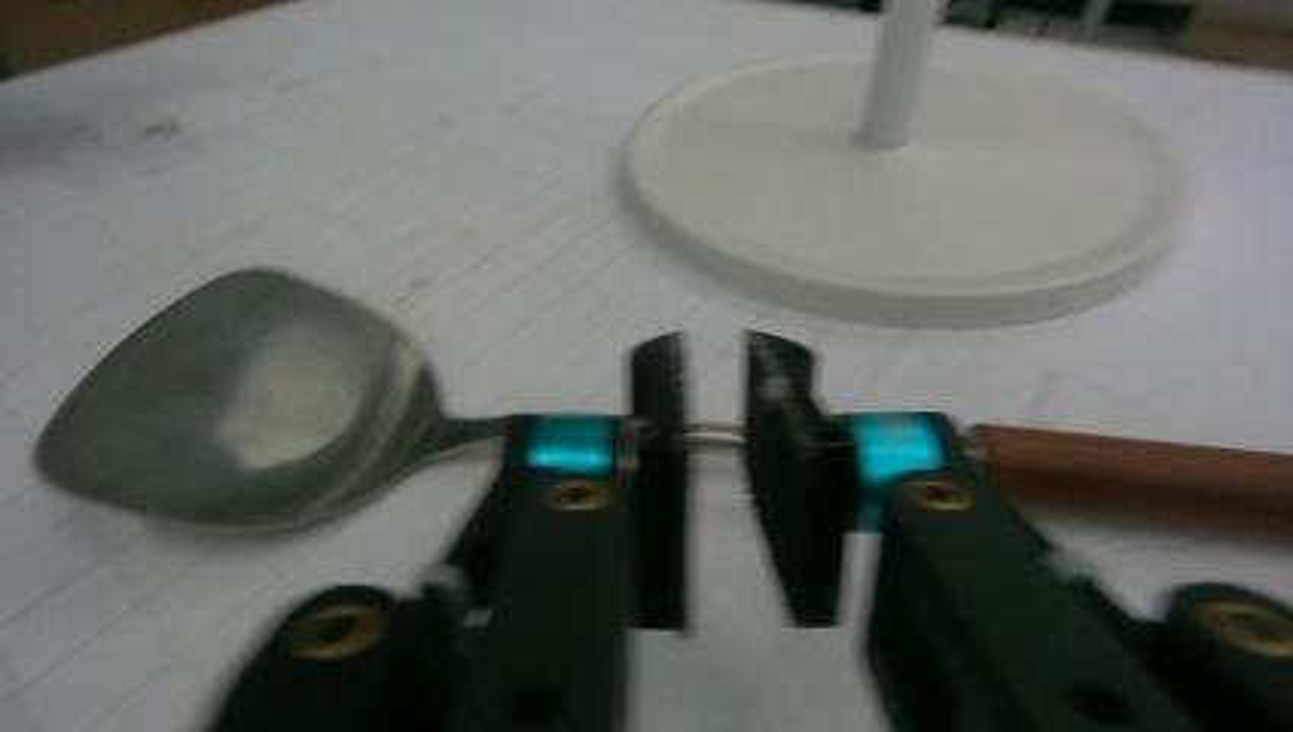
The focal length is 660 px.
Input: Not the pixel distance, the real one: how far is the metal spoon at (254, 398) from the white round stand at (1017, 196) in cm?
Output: 24.1 centimeters
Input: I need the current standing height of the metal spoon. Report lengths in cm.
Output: 3.1 centimeters
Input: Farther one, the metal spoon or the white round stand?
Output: The white round stand
